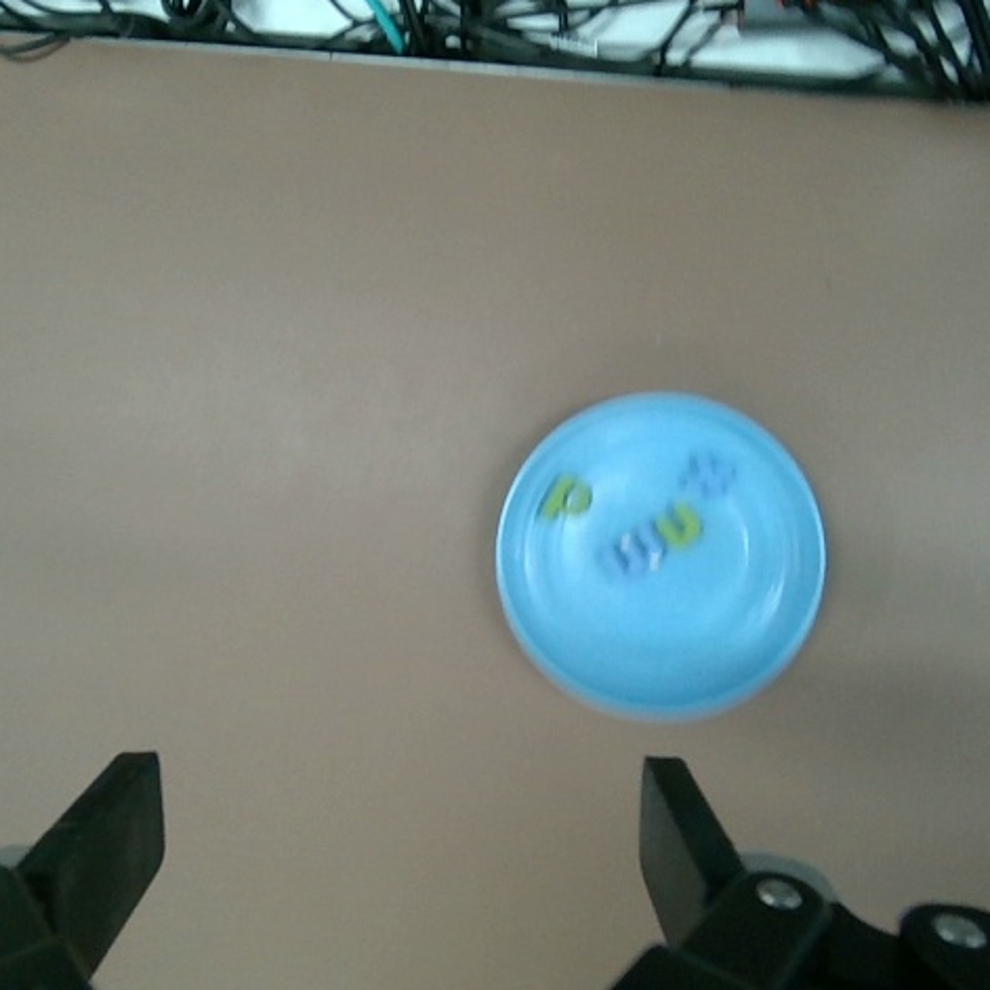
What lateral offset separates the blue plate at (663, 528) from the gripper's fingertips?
right: 14.5 centimetres
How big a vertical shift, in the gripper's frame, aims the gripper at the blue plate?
up: 0.9 centimetres
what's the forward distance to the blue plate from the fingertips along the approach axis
36.3 centimetres
